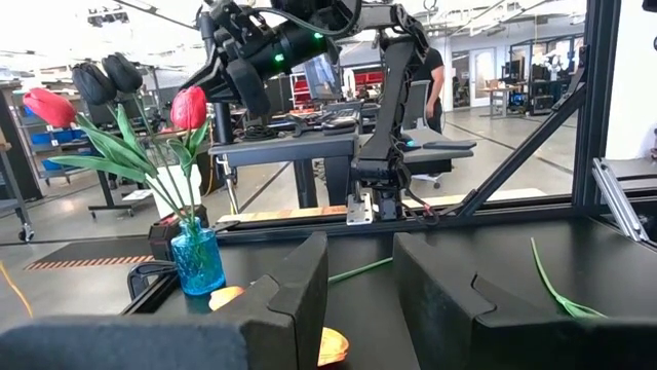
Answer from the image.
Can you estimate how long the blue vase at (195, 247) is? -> 0.098 meters.
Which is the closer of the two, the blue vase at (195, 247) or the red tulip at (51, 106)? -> The red tulip.
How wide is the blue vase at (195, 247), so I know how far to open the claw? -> 0.059 meters.
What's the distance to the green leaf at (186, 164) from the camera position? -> 0.409 meters.
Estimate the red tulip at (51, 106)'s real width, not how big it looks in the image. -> 0.024 meters.
